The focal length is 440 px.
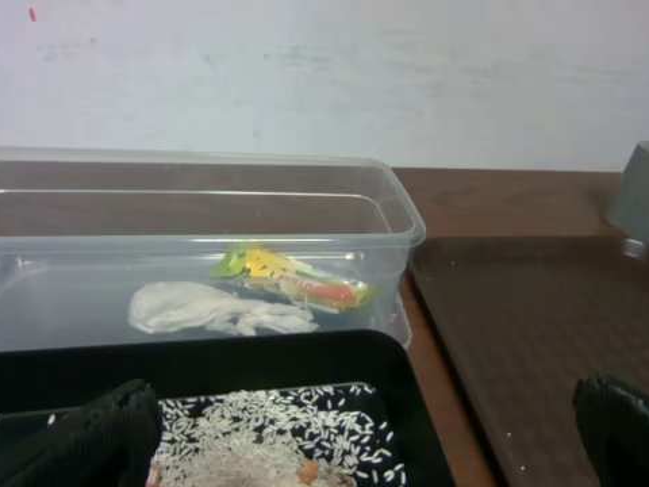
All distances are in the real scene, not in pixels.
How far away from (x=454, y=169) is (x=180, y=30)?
39.9cm

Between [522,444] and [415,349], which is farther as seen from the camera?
[415,349]

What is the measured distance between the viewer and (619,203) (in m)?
0.527

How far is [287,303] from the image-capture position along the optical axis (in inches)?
11.90

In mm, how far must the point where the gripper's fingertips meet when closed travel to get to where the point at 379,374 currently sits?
201

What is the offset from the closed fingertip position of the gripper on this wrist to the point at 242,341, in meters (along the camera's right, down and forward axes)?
(-0.057, 0.026, 0.177)

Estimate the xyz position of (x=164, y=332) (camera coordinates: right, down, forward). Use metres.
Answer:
(-0.107, 0.060, 0.305)

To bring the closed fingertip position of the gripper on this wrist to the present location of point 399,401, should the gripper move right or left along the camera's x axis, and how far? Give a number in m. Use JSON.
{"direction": "right", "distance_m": 0.038}

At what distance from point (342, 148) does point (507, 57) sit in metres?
0.251

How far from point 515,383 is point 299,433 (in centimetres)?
15.6

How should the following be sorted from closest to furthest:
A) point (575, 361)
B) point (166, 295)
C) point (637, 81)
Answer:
point (166, 295) < point (575, 361) < point (637, 81)

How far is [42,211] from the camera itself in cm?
36.0

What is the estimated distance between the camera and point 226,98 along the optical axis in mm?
549

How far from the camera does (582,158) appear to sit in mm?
659

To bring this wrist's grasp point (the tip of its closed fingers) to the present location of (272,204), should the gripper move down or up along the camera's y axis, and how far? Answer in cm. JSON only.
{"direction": "up", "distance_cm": 6.7}

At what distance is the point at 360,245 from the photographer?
0.266m

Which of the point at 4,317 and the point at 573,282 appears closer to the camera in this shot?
the point at 4,317

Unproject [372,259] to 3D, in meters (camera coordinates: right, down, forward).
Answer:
(0.031, 0.010, 0.277)

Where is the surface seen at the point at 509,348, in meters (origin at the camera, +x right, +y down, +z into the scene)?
(0.144, 0.082, 0.331)

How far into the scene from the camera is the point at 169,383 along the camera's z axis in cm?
27.6

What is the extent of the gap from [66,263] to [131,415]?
0.194 metres

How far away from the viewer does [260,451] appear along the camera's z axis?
25.1cm

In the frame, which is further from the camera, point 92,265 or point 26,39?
point 26,39

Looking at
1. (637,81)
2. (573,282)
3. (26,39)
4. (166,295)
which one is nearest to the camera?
(166,295)

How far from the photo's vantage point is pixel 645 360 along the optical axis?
12.80 inches

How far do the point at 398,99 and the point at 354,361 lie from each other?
0.401 metres

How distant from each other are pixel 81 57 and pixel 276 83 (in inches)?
8.39
